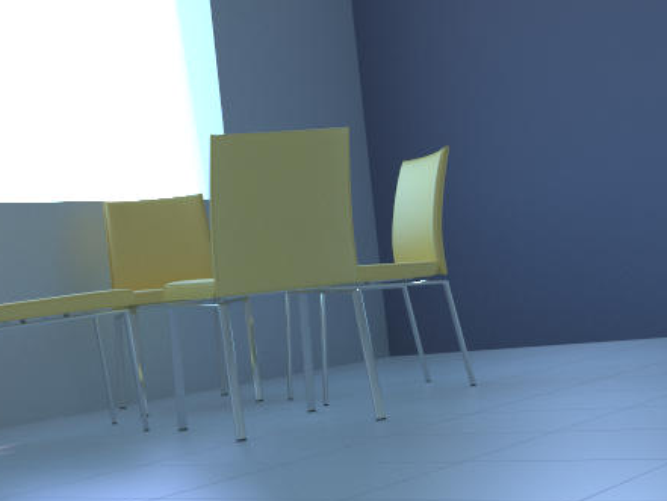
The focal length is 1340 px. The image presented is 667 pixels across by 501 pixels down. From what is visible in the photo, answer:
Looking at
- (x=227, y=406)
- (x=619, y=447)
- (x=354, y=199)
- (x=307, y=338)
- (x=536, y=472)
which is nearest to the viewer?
(x=536, y=472)

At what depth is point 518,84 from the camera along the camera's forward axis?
18.2 ft

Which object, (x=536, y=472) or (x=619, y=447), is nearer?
(x=536, y=472)

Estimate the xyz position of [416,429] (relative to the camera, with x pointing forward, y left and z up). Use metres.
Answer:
(2.90, -0.18, -0.39)

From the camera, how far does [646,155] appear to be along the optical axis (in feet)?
17.2

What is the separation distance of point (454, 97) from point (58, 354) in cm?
218

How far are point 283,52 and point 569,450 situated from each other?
3514mm

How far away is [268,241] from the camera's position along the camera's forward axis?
3.12 metres

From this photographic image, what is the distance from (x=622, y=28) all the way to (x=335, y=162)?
8.10 feet

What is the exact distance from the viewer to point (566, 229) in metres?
5.44

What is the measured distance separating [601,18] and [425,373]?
6.15ft

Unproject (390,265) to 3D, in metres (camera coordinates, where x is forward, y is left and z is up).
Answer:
(3.81, -0.16, -0.04)

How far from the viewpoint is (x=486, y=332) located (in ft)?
18.6

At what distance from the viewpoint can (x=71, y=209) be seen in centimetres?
452

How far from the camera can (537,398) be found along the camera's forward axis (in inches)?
130

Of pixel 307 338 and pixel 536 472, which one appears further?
pixel 307 338

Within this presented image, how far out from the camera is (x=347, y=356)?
5.70 metres

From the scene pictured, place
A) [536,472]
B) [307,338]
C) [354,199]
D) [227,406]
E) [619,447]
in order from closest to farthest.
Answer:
[536,472]
[619,447]
[307,338]
[227,406]
[354,199]

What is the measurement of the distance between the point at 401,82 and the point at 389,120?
0.17 meters

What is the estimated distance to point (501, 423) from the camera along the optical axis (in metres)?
2.85

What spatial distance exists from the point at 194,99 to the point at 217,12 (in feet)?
1.14

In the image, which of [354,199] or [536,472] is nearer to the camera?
[536,472]

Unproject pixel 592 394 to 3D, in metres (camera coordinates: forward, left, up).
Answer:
(3.26, -0.63, -0.35)
